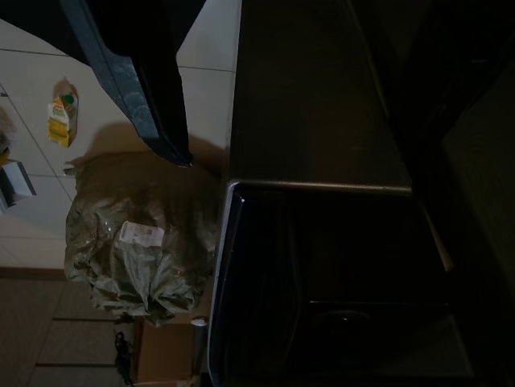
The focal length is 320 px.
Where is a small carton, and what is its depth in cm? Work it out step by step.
Position in the image: (60, 121)
Opposite edges: (62, 81), (62, 146)
Span in pixels = 146 - 81 = 65 px
Real span: about 20.9 cm
Distance from the camera = focal length * real span / span in pixels = 320 * 20.9 / 65 = 102.9 cm
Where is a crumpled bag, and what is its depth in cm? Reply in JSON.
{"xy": [138, 242], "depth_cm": 95.1}
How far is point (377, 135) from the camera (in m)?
0.103
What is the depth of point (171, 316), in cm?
111.2
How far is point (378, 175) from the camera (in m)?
0.094
